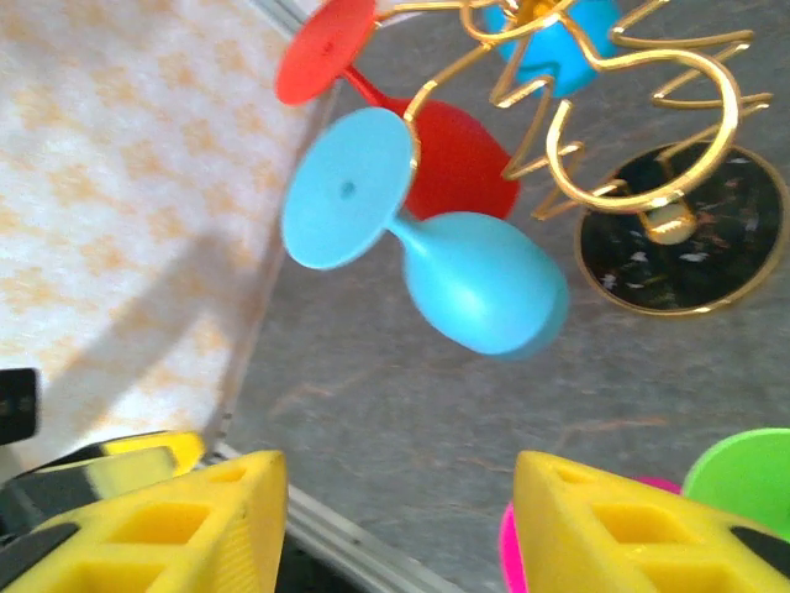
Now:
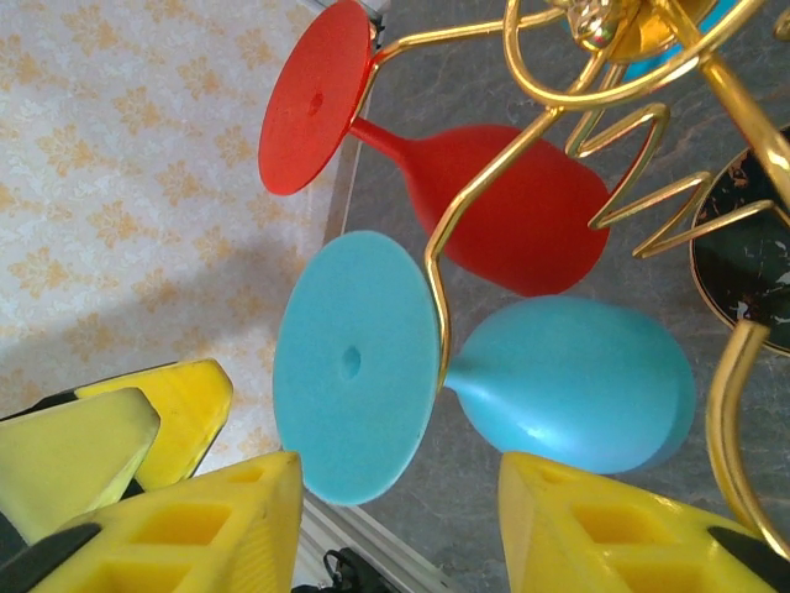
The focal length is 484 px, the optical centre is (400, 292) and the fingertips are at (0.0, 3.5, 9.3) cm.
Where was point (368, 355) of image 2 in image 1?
[359, 184]
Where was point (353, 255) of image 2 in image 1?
[355, 126]
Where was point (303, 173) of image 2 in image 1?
[314, 87]
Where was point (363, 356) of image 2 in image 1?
[355, 185]
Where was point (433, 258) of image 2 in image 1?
[414, 116]
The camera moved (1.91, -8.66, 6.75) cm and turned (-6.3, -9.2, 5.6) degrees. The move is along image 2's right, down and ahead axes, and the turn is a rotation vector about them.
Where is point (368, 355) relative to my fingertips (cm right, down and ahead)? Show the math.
Same point in image 1: (359, 184)
Lens distortion: small
Without the rotation = (359, 184) rotated by (6.3, 9.2, -5.6) degrees = (423, 128)
Parallax in y = 128 - 355 = -227 px
Pixels from centre = 128 - 292 = -164 px
Depth = (focal length · move down - pixels from centre · move ahead) / parallax = (484 · (-8.66) - (-164) · 6.75) / (-227) = (-4191.44 - (-1107)) / (-227) = -3084.44 / (-227) = 13.6 cm
Right of the camera = (x - centre x) · depth / focal length = (368 - 400) · 13.6 / 484 = -0.9 cm
Down from the camera = (y - centre y) · depth / focal length = (355 - 292) · 13.6 / 484 = 1.8 cm
From the fingertips = (right, down, depth) - fingertips = (-0.9, 1.8, 13.6) - (0.0, 3.5, 9.3) = (-0.9, -1.7, 4.3) cm
Between the fingers? no
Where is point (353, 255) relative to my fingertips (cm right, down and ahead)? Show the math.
Same point in image 1: (355, 126)
Lens distortion: small
Without the rotation = (355, 126) rotated by (6.3, 9.2, -5.6) degrees = (413, 67)
Parallax in y = 67 - 255 = -188 px
Pixels from centre = 67 - 292 = -225 px
Depth = (focal length · move down - pixels from centre · move ahead) / parallax = (484 · (-8.66) - (-225) · 6.75) / (-188) = (-4191.44 - (-1518.75)) / (-188) = -2672.69 / (-188) = 14.2 cm
Right of the camera = (x - centre x) · depth / focal length = (353 - 400) · 14.2 / 484 = -1.4 cm
Down from the camera = (y - centre y) · depth / focal length = (255 - 292) · 14.2 / 484 = -1.1 cm
From the fingertips = (right, down, depth) - fingertips = (-1.4, -1.1, 14.2) - (0.0, 3.5, 9.3) = (-1.4, -4.6, 4.9) cm
Between the fingers? no
